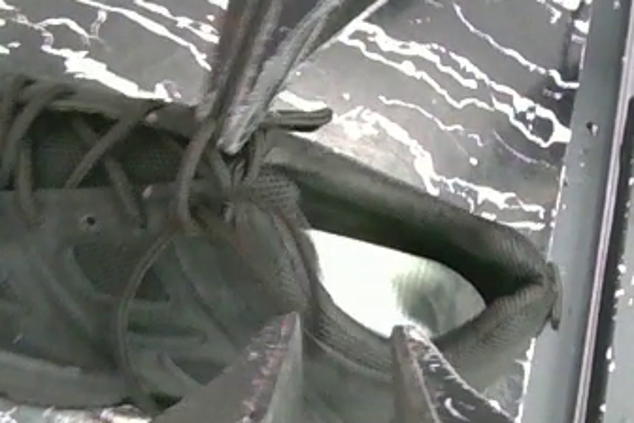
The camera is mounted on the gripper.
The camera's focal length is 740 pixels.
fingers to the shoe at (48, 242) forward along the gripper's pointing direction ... 0.055 m.
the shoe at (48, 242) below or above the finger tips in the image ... Above.
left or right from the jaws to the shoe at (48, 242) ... Left.
